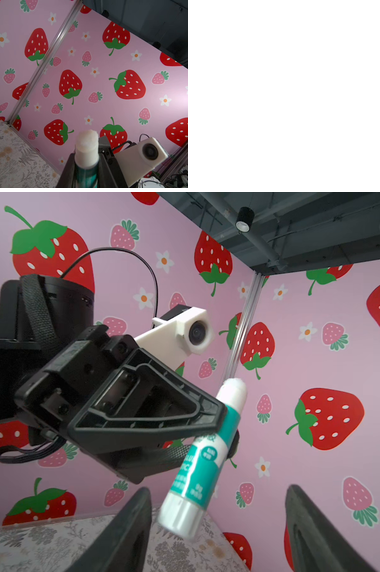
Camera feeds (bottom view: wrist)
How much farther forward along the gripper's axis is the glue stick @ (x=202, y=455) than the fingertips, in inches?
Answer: 0.9 in
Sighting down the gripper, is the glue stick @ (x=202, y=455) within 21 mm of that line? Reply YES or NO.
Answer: YES
